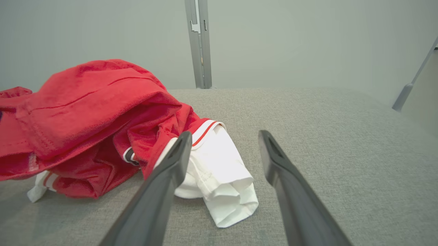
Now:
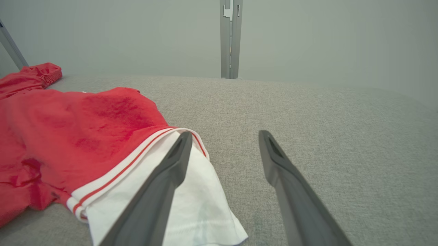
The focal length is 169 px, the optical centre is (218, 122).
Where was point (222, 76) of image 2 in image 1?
[197, 86]
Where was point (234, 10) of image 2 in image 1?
[201, 24]
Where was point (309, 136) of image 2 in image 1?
hidden
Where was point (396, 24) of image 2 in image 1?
[346, 28]
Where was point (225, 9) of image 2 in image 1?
[193, 24]
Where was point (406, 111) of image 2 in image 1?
[352, 105]
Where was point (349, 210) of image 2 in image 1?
hidden
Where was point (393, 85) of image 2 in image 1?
[351, 82]
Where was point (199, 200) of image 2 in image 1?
hidden
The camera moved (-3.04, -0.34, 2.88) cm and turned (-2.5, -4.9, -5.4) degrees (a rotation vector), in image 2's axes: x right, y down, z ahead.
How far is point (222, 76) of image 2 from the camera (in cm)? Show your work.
Match in image 1: (197, 86)
Lens distortion: small
Without the rotation = (197, 86) rotated by (2.5, 4.9, 5.4) degrees = (215, 77)
Disparity in x = 215 - 222 = -7 px, too small to triangulate
Estimated depth ≈ 73.2 cm
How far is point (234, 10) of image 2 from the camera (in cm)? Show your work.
Match in image 1: (201, 24)
Lens distortion: small
Without the rotation = (201, 24) rotated by (2.5, 4.9, 5.4) degrees = (225, 14)
Disparity in x = 225 - 234 = -9 px, too small to triangulate
Estimated depth ≈ 58.5 cm
